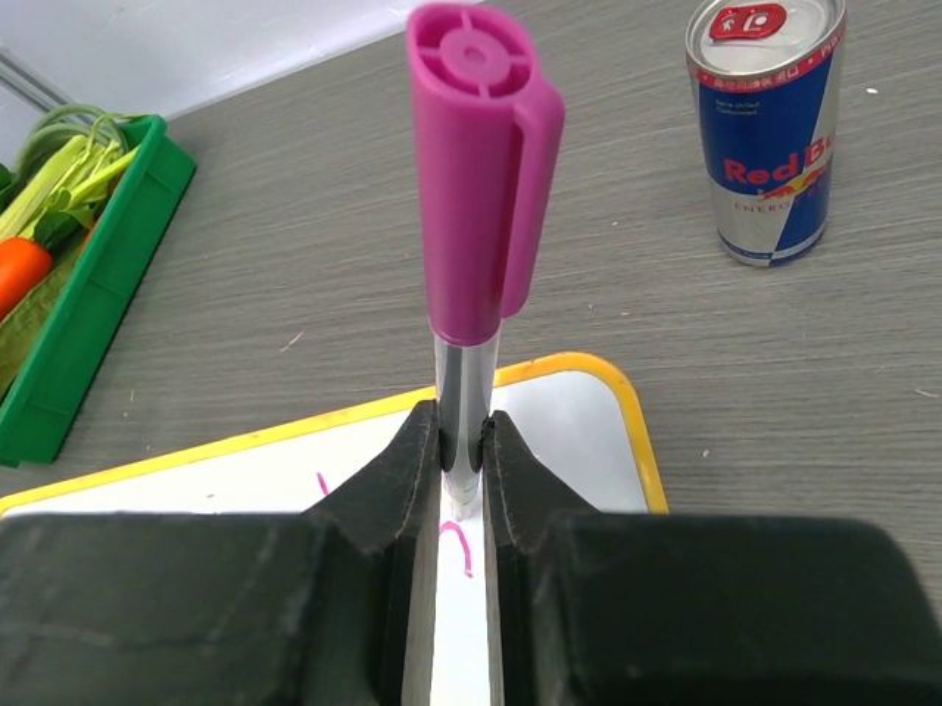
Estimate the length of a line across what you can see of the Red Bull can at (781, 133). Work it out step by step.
Real size ≈ 5.1 cm
Edges: (701, 133), (835, 133)
Size in pixels = 835 - 701 = 134 px
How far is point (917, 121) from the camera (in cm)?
29.7
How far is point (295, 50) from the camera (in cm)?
62.4
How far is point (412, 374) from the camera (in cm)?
38.0
